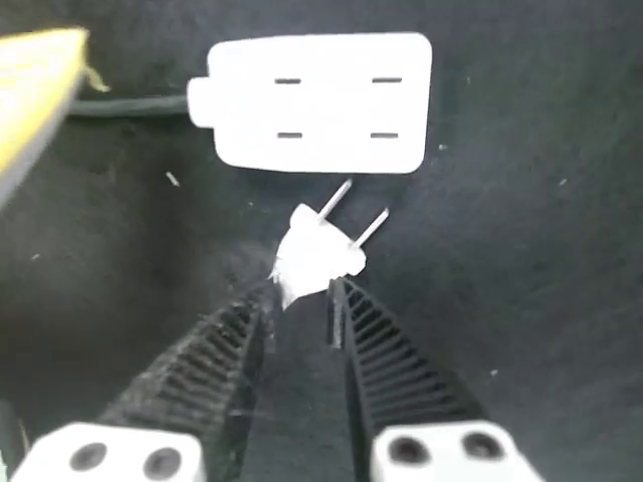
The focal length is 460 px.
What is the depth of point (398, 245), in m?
0.13
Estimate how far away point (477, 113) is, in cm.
11.8
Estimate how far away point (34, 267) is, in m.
0.14
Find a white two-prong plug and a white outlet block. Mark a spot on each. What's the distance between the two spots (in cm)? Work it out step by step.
White two-prong plug: pixel (318, 257), depth ≈ 13.2 cm
White outlet block: pixel (322, 99), depth ≈ 10.5 cm
Gap across the image ≈ 3.8 cm
Depth gap = 13.2 - 10.5 = 2.7 cm
Straight-line distance = √(gap across the image² + depth gap²) = √(3.8² + 2.7²) = 4.7 cm
